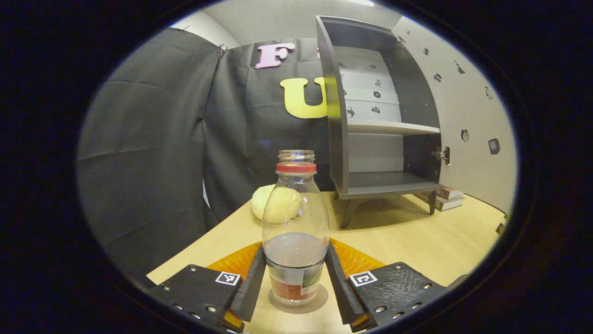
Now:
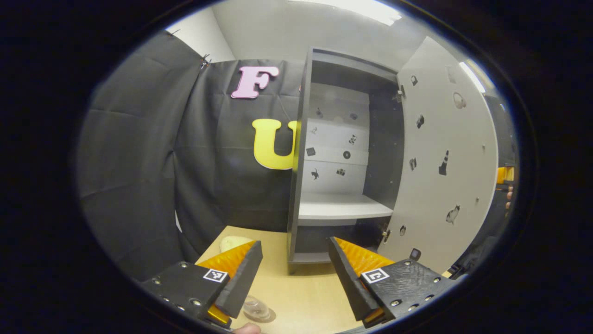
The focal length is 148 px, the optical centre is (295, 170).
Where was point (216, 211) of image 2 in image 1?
[248, 174]
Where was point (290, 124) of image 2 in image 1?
[316, 80]
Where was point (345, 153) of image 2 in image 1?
[375, 93]
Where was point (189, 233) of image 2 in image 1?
[216, 204]
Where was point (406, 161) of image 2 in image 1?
[430, 80]
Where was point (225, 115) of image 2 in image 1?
[253, 81]
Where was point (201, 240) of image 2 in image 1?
[228, 209]
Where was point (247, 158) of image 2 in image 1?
[279, 112]
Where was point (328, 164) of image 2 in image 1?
[361, 103]
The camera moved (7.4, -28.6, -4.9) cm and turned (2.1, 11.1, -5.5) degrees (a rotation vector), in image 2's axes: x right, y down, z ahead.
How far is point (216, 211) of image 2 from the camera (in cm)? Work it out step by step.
Match in image 1: (248, 174)
Lens distortion: too large to triangulate
Estimated depth ≈ 84.4 cm
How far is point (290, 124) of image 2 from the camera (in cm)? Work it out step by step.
Match in image 1: (316, 80)
Lens distortion: too large to triangulate
Estimated depth ≈ 88.5 cm
